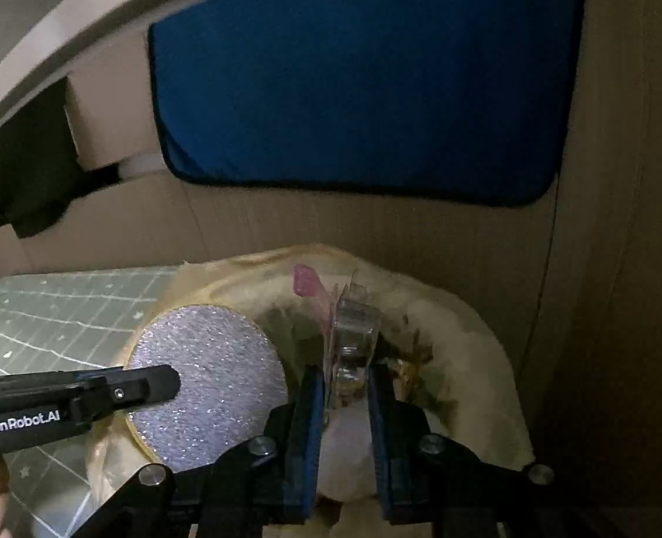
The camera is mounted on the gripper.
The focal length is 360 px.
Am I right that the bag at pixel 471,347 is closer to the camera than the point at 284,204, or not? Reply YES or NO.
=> YES
